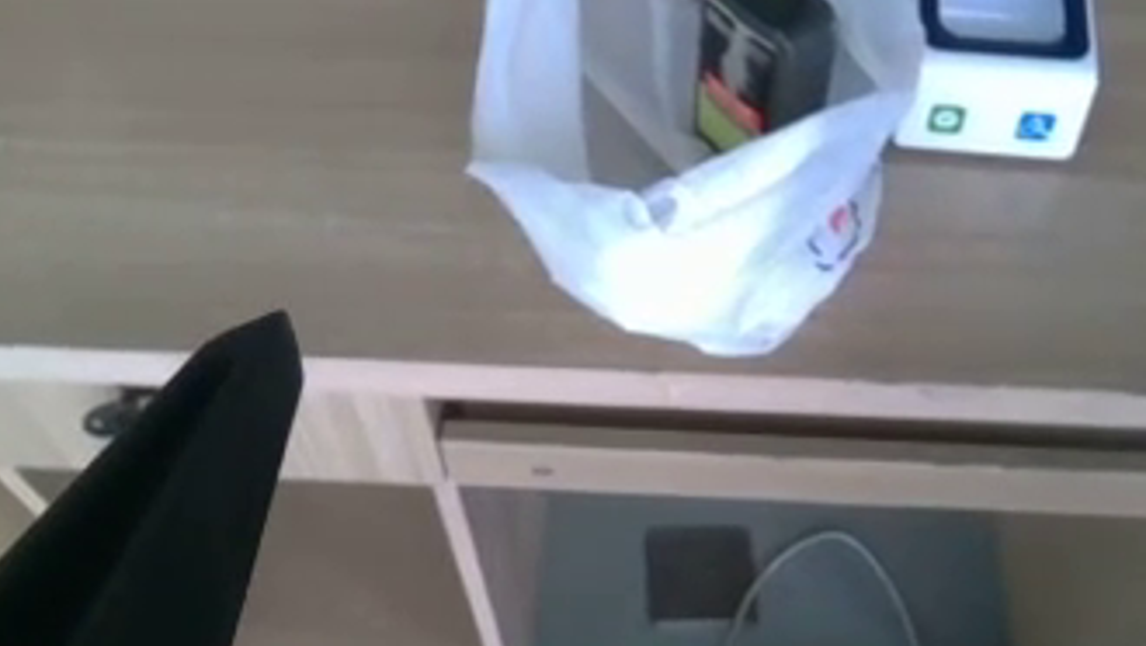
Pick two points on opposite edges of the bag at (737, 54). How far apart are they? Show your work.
Actual size ≈ 19.7 cm
Endpoints: (487, 4), (913, 89)
Size in pixels = √((913 − 487)² + (89 − 4)²) = 434 px
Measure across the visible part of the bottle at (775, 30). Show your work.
Actual size ≈ 6.1 cm
Endpoints: (703, 26), (832, 34)
Size in pixels = √((832 − 703)² + (34 − 26)²) = 129 px
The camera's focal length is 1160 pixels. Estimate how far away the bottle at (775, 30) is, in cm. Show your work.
Distance = focal length × actual size ÷ size in pixels = 1160 × 6.1 ÷ 129 = 54.9 cm
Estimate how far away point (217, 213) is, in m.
0.570
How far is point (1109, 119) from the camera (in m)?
0.613
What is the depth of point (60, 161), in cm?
58.9
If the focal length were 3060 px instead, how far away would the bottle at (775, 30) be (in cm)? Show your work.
Distance = focal length × actual size ÷ size in pixels = 3060 × 6.1 ÷ 129 = 144.7 cm
